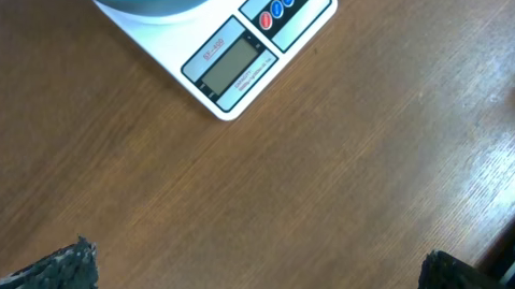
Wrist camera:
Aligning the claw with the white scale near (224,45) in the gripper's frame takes 3.4 centimeters to the left and 1.5 centimeters up.
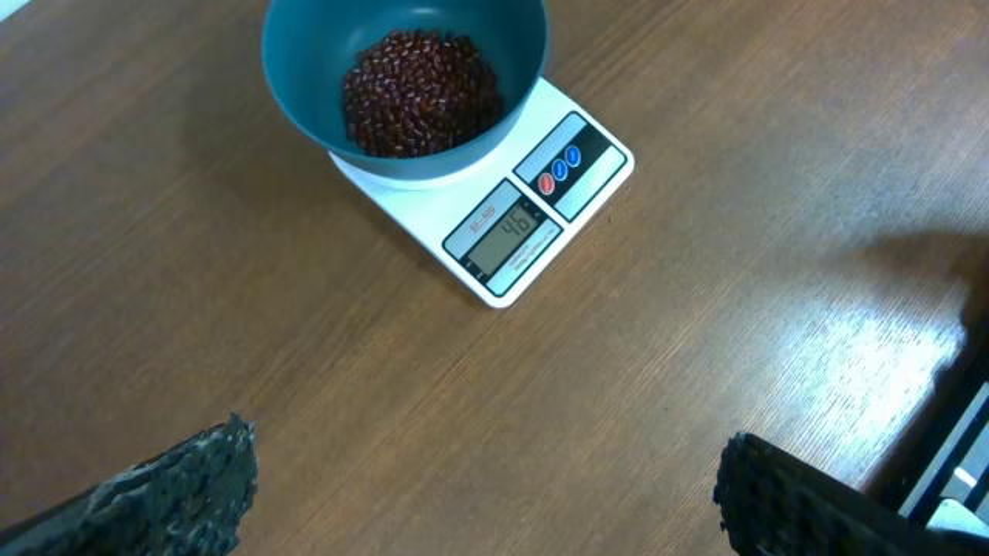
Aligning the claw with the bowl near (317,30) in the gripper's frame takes 11.8 centimeters to the left and 7.5 centimeters up.
